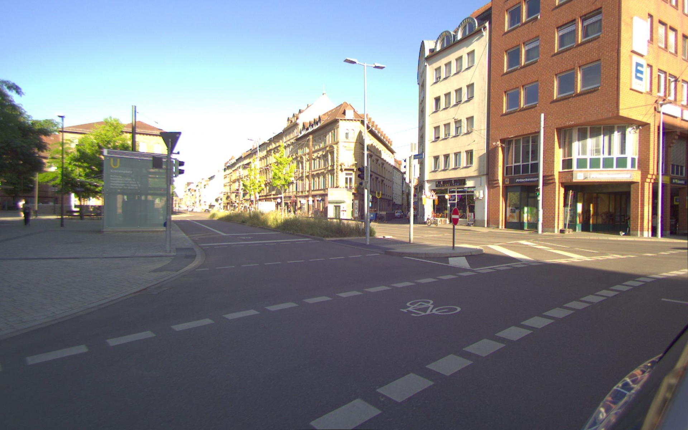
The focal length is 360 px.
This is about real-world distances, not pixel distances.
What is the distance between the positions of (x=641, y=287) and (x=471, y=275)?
308cm

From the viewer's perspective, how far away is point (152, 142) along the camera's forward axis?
75.8 meters

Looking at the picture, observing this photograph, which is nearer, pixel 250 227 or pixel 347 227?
pixel 347 227

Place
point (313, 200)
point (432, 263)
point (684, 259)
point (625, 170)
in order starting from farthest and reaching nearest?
point (313, 200) > point (625, 170) > point (684, 259) > point (432, 263)

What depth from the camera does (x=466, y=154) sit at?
33020 millimetres

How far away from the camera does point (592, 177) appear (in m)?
24.4

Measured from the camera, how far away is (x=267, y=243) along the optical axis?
1670cm

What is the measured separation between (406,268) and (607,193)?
28.5 metres

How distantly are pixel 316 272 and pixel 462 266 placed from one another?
153 inches

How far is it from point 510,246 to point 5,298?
15790 mm

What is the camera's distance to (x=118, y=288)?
24.2 feet

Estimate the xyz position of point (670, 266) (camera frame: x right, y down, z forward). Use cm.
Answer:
(872, 140, 936)

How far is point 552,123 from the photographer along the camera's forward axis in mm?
25693

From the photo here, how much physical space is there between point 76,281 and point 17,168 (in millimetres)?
20478

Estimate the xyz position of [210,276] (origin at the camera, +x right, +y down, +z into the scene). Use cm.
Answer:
(-317, 155, 876)

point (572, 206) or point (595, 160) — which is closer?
point (595, 160)

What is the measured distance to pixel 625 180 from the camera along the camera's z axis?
2454 cm

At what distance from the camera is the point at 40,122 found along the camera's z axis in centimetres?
2378

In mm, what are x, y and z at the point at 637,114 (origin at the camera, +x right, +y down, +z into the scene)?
(18859, -5868, 22510)

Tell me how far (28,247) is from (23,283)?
7.94 meters

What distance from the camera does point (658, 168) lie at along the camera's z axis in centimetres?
2390

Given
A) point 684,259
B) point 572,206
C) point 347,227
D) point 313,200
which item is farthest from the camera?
point 313,200

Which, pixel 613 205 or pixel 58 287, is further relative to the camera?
pixel 613 205
